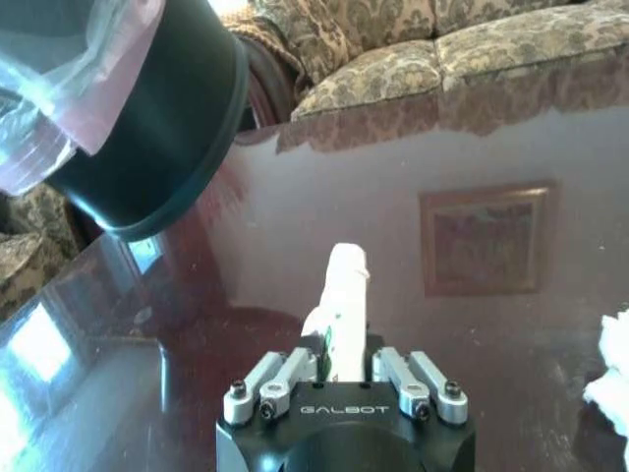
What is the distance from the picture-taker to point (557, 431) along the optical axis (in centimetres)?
19.2

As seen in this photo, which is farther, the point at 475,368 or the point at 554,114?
the point at 554,114

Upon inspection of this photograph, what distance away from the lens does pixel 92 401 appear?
0.295 metres

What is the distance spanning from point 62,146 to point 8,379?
25.0cm

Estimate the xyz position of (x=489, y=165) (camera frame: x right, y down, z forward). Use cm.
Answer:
(23.5, -7.5, 43.4)

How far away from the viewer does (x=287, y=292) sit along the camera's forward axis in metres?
0.345

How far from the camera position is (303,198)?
497 mm

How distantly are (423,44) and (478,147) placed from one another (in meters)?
1.075

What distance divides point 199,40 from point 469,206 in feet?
1.040

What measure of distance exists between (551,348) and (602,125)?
0.356 metres

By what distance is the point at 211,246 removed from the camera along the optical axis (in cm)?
45.5

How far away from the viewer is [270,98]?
1217mm

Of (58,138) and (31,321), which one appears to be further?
(31,321)

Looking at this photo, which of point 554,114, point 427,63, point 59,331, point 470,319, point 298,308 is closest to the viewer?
point 470,319

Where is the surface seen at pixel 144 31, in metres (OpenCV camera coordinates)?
(-0.127, -0.114, 0.233)

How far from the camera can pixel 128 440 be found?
25.9 centimetres

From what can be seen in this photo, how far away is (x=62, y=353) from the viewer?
35.5 cm

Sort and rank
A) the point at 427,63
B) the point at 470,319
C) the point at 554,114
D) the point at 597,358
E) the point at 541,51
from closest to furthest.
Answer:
the point at 597,358, the point at 470,319, the point at 554,114, the point at 541,51, the point at 427,63

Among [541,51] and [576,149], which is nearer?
[576,149]

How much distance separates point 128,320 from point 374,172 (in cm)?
36.9

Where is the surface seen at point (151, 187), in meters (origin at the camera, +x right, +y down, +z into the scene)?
(-0.143, -0.034, 0.275)

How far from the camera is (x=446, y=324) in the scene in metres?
0.266

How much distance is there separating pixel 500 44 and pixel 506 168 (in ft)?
2.551
